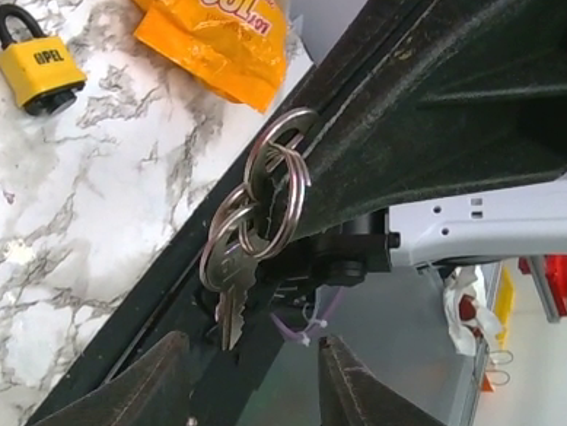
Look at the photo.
Along the viewing direction, how far away is the surface at x=28, y=18?
Answer: 39.2 cm.
Could you check which is nearer to the camera, the surface at x=206, y=368 or the surface at x=41, y=114?
Answer: The surface at x=41, y=114.
ok so the surface at x=139, y=191 and the surface at x=454, y=331, which one is further away from the camera in this shot
Answer: The surface at x=454, y=331.
How far does the surface at x=156, y=62 lie from the point of view of this shot?
Answer: 49.8 cm.
What's the range from the camera to the surface at x=147, y=212?
Answer: 46.0 cm.
How far apart are the surface at x=28, y=18 and the surface at x=156, y=62 in real space, point to point?
Answer: 12.3 cm.
